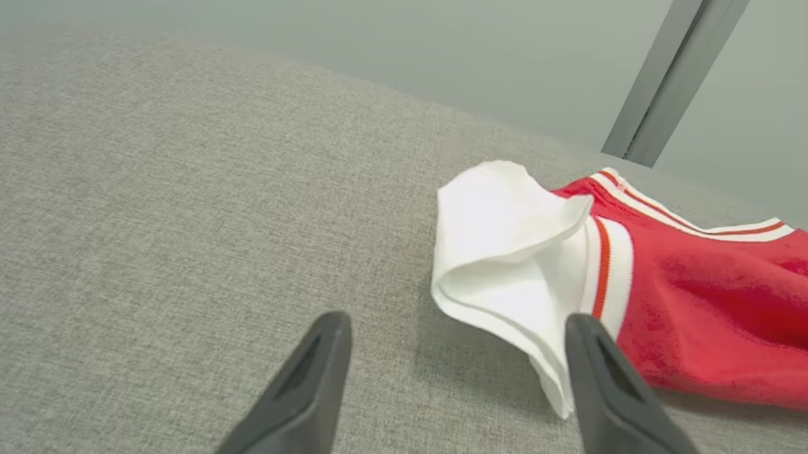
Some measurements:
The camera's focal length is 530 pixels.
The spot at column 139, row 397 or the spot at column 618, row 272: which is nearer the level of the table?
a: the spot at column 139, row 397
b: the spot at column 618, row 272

a

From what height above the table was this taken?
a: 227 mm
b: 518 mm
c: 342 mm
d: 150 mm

d

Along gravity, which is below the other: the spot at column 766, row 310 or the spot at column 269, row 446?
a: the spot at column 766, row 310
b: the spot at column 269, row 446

a

